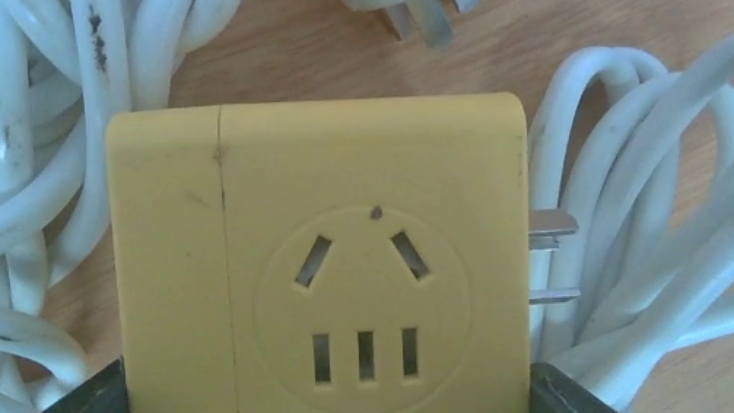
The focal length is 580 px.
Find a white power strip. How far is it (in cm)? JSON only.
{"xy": [9, 91], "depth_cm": 9.4}
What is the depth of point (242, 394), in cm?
8.0
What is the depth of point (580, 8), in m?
0.139
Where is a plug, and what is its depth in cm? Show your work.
Pixel: (321, 256)
Edge pixels: (122, 312), (526, 282)
Span in the image = √((526 - 122)² + (312 - 282)²) = 405 px
Physical span ≈ 5.7 cm
Depth = focal length × physical span / span in the image = 580 × 5.7 / 405 = 8.2 cm
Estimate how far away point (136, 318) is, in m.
0.079
